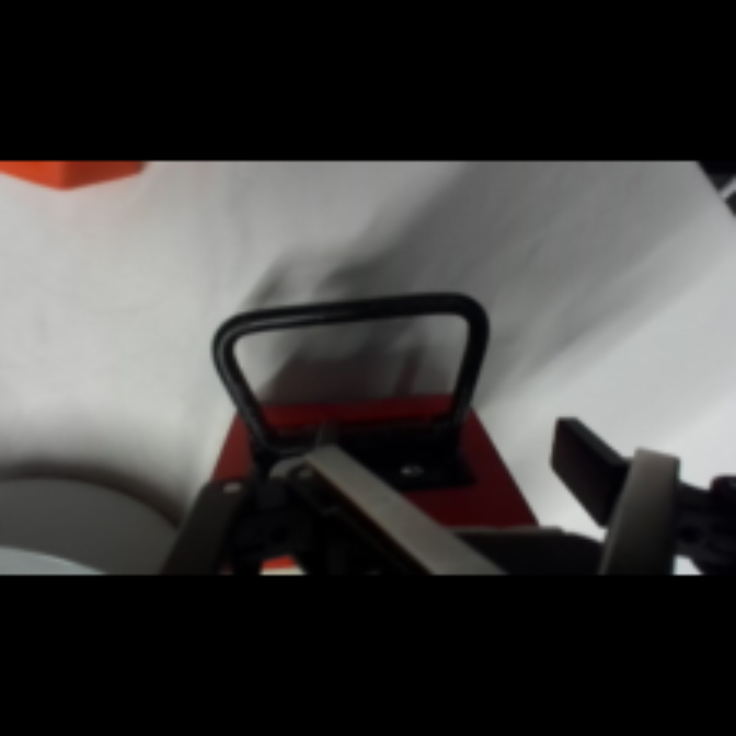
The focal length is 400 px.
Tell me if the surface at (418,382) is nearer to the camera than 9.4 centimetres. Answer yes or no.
no
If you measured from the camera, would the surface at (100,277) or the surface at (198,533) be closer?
surface at (198,533)
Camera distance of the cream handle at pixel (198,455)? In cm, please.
not in frame
